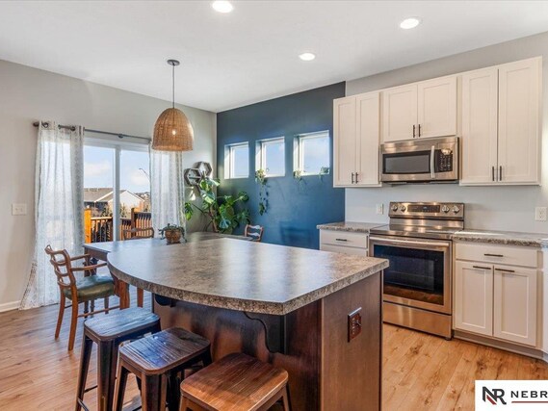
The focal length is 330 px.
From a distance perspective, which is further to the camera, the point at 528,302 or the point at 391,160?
the point at 391,160

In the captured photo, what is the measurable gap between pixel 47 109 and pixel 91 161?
0.77 metres

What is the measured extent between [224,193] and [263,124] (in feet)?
4.63

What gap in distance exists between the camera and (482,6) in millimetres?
2432

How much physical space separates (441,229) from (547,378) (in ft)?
4.42

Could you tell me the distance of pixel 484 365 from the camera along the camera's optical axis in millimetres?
2395

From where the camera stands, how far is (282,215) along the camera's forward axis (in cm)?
481

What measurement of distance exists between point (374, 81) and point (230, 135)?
8.55ft

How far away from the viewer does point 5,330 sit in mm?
3159

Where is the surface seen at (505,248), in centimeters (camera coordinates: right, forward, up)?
(184, 253, -35)

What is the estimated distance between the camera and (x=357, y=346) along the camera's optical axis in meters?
1.45

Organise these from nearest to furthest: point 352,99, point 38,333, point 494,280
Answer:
point 494,280 < point 38,333 < point 352,99

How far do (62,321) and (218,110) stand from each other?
382 centimetres

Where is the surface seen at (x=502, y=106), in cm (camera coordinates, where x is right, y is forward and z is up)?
(198, 276, 86)

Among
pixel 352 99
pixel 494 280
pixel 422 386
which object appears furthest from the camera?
pixel 352 99

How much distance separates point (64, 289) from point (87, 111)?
2420 mm

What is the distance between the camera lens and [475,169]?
293 centimetres

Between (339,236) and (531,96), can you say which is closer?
(531,96)

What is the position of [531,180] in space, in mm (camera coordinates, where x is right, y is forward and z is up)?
(2149, 2647, 209)

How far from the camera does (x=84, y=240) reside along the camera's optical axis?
4.17 metres

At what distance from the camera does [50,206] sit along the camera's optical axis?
3.93 metres

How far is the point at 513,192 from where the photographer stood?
9.61 feet

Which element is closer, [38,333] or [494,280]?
[494,280]
